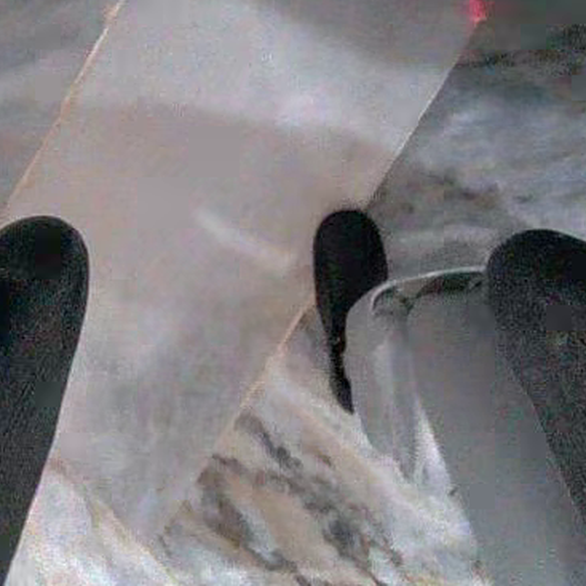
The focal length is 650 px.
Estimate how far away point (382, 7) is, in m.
0.61
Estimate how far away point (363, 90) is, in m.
0.62
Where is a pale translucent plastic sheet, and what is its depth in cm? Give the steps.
Position in the image: (262, 74)
Endpoints: (50, 135), (311, 270)
Span in pixels = √((311 - 50)² + (270 - 135)²) = 294 px
Actual span ≈ 29.3 cm
Distance = focal length × actual span / span in pixels = 650 × 29.3 / 294 = 64.8 cm
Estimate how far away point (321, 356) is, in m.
0.63
